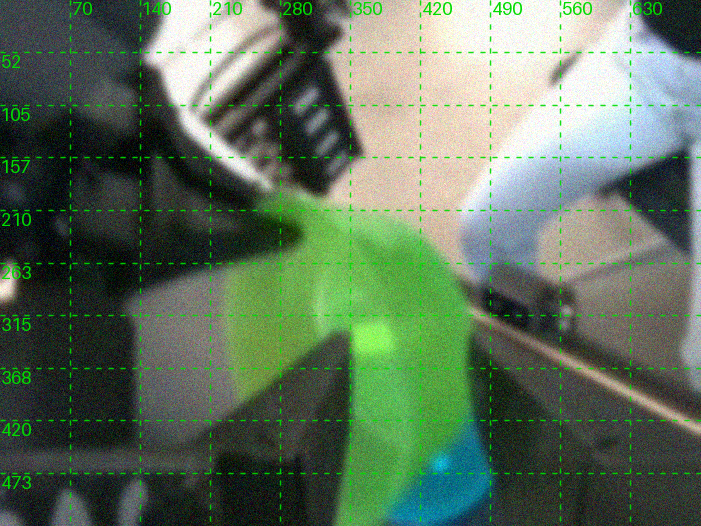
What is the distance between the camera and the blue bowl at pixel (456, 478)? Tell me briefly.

32.0 centimetres from the camera.

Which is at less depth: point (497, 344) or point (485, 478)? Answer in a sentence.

It's point (497, 344).

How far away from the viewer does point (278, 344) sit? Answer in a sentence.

Its depth is about 21.8 centimetres.

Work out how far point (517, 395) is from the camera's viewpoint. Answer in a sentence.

I'd say 7.6 centimetres.

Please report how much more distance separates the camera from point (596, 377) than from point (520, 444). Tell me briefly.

Something like 25.6 centimetres.

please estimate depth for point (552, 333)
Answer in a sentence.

The camera is 35.1 centimetres from point (552, 333).

